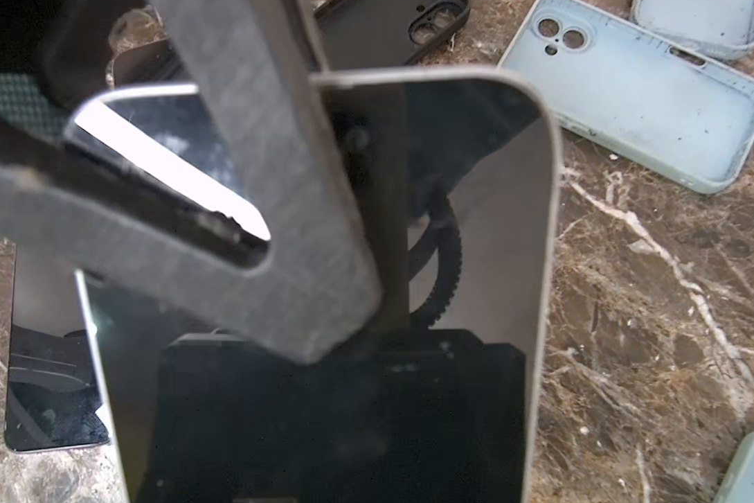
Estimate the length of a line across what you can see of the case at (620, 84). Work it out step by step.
Real size: about 15.2 cm
Opposite edges: (516, 34), (751, 147)
Apparent size = sqrt((751 - 516)^2 + (147 - 34)^2) = 261 px
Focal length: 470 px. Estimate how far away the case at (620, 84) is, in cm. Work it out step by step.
Depth = focal length * real size / apparent size = 470 * 15.2 / 261 = 27.4 cm
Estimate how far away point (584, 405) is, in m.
0.25
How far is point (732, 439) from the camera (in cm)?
23.8
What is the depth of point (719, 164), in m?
0.27
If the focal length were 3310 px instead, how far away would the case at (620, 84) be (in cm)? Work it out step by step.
Depth = focal length * real size / apparent size = 3310 * 15.2 / 261 = 192.8 cm
